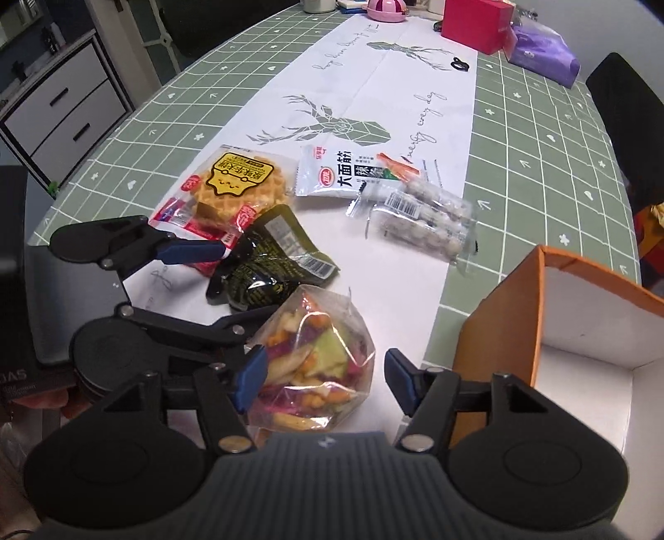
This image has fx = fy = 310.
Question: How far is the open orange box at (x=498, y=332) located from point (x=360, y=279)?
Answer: 0.122 metres

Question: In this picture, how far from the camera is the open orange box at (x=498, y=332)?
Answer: 0.145 metres

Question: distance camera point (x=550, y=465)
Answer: 0.042 metres

